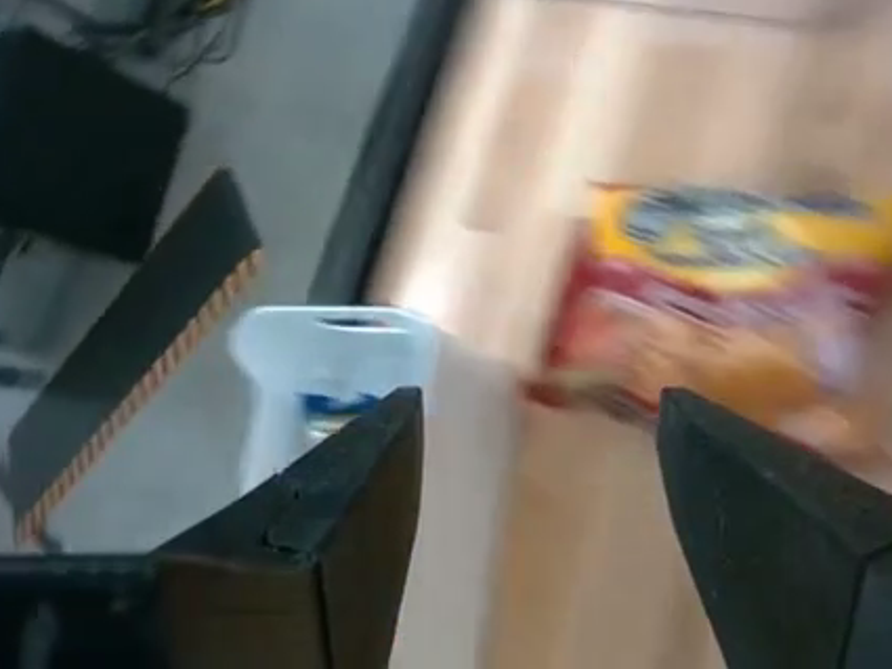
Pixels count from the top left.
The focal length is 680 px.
Which way the dark red packet at (748, 303) moves to reach the white bin at (330, 363), left or right in the image: left.
Pushing the white bin at (330, 363) to the dark red packet at (748, 303) moves it, in depth from the camera, closer
